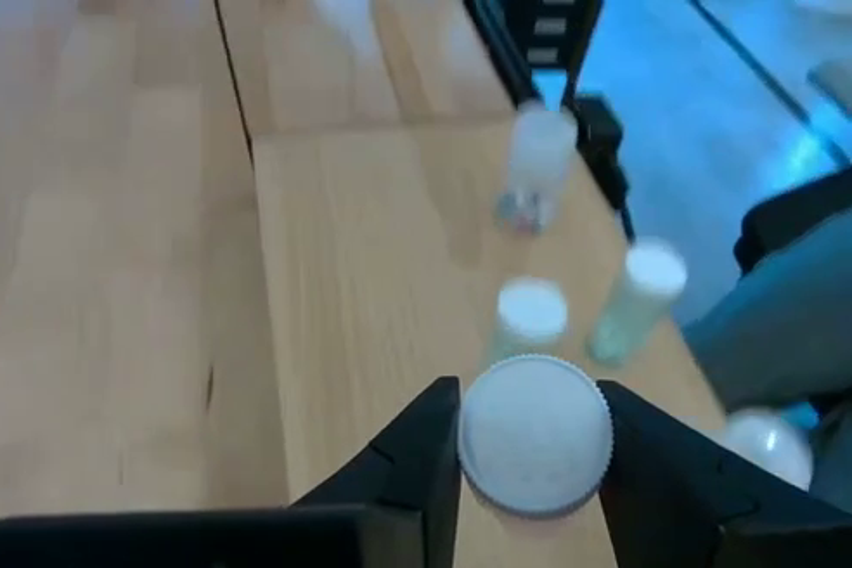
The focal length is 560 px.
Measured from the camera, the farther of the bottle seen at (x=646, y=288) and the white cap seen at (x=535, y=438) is the bottle.
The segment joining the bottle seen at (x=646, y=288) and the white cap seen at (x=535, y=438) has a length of 15 centimetres.
